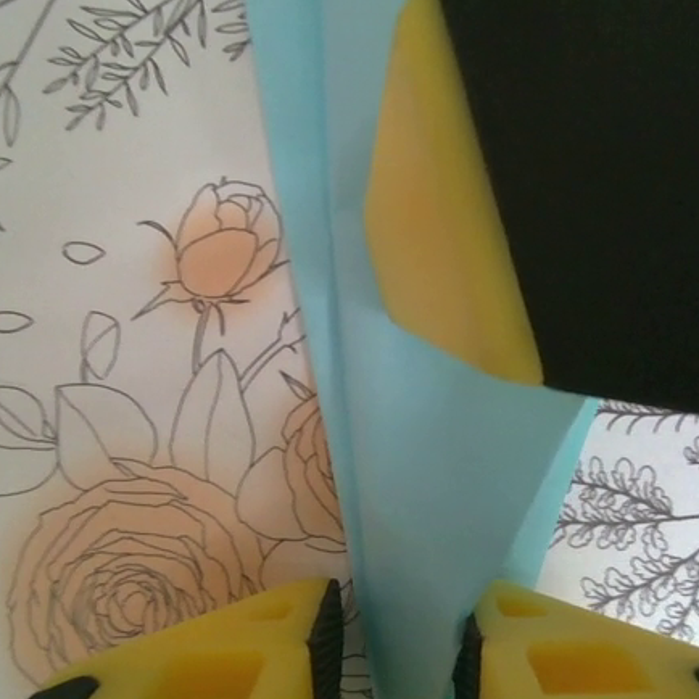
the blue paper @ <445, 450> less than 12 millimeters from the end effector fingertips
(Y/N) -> N.
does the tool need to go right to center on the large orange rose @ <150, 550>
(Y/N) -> N.
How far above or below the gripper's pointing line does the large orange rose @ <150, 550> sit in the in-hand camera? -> Up by 6 millimeters.
